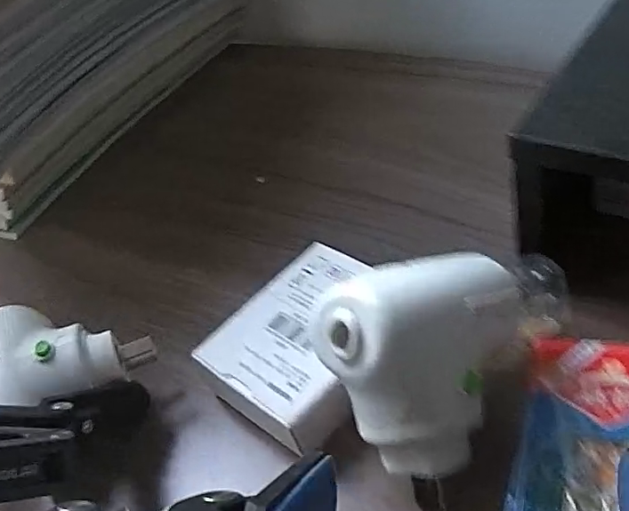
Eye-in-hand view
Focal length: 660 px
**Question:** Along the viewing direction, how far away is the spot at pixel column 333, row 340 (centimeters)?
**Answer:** 19.6 centimeters

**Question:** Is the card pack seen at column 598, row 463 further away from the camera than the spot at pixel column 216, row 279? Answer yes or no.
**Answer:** no

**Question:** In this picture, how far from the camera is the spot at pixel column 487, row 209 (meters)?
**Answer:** 0.325 meters

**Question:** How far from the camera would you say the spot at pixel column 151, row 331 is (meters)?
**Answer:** 0.317 meters

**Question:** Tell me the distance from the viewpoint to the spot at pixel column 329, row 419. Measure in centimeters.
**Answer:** 23.8 centimeters

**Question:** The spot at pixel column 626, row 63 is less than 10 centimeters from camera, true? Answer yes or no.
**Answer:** no

